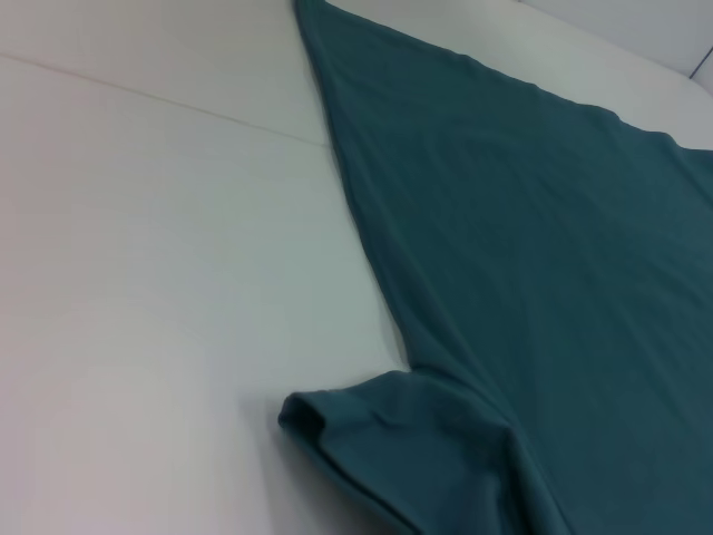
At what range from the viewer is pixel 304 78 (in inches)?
18.71

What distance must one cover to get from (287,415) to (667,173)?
0.565 m

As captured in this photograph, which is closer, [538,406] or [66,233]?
[66,233]

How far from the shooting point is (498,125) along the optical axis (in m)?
0.570

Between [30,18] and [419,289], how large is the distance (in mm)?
259

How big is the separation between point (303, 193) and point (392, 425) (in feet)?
0.489

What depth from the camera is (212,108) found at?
38.8cm

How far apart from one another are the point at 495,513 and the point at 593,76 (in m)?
0.737

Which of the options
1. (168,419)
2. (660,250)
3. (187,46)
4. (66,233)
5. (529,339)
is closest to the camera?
(168,419)

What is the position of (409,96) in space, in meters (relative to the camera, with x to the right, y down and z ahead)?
(0.047, -0.137, 0.528)

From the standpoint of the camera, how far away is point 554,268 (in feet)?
1.382

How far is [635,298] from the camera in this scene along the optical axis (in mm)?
439

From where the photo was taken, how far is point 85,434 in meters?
0.208

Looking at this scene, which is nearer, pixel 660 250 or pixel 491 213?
pixel 491 213

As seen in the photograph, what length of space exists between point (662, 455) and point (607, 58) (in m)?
0.805

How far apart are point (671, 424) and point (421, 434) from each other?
6.13 inches

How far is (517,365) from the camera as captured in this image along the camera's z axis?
1.070 feet

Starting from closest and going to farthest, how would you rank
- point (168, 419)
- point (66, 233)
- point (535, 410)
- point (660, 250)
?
point (168, 419) → point (66, 233) → point (535, 410) → point (660, 250)

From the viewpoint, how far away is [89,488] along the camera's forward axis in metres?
0.196

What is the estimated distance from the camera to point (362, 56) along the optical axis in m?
0.548

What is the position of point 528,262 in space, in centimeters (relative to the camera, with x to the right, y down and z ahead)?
(10.8, -0.6, 41.1)

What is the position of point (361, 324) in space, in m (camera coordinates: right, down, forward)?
(0.006, 0.023, 0.302)

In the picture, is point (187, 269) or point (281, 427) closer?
point (281, 427)
